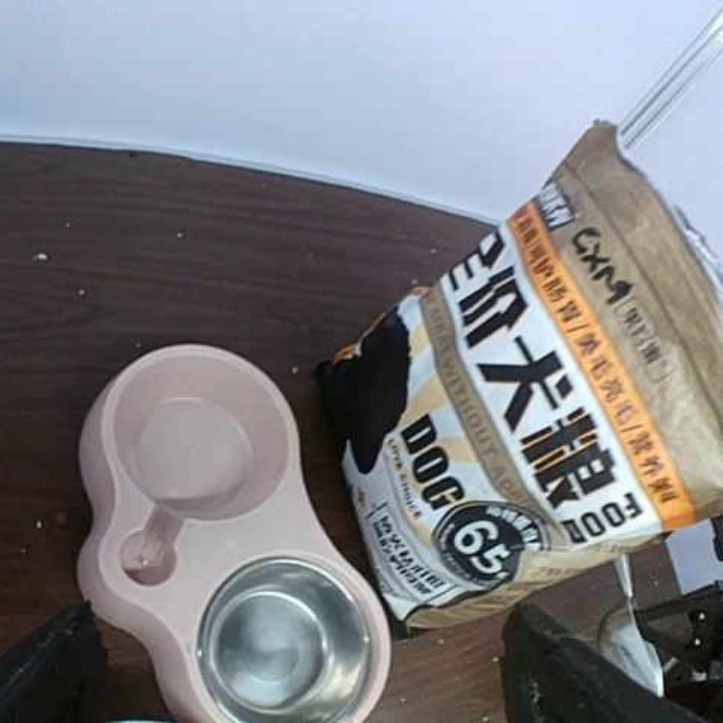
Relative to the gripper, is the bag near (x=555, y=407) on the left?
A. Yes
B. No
B. No
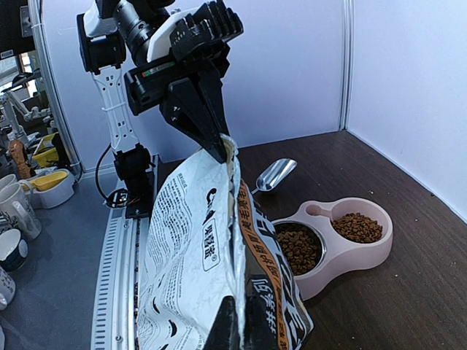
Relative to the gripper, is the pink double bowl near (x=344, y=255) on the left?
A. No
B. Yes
A. No
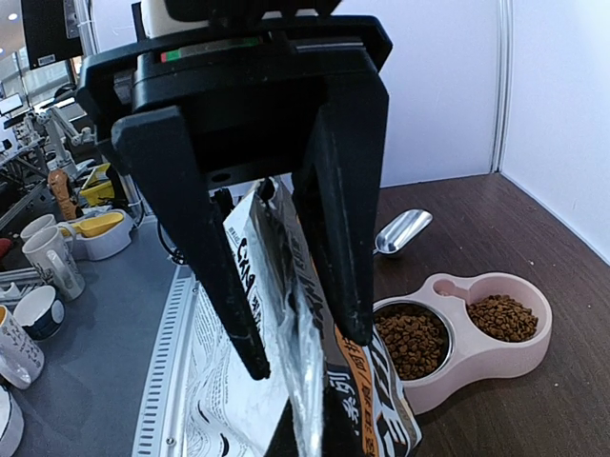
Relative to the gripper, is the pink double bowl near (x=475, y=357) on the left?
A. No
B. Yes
A. No
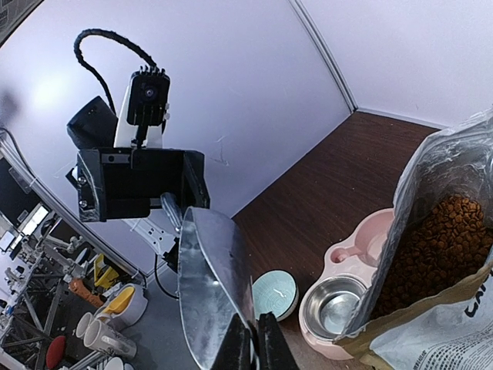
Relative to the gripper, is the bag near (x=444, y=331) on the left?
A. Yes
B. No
B. No
